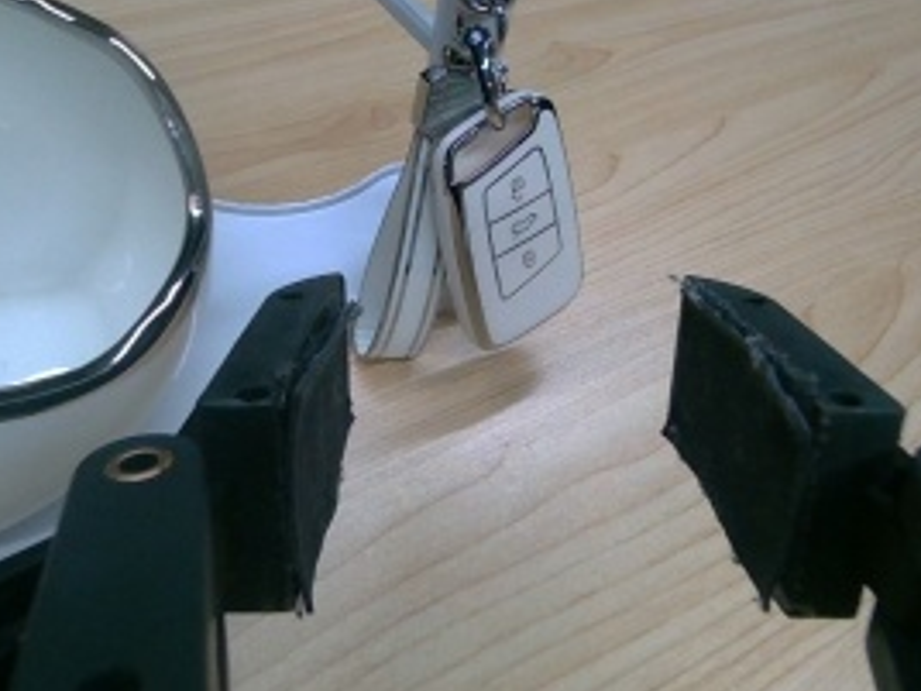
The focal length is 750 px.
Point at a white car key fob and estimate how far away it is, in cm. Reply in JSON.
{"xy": [506, 232], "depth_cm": 19.6}
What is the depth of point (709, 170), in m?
0.310
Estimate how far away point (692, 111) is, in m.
0.334
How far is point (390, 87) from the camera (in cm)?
31.9
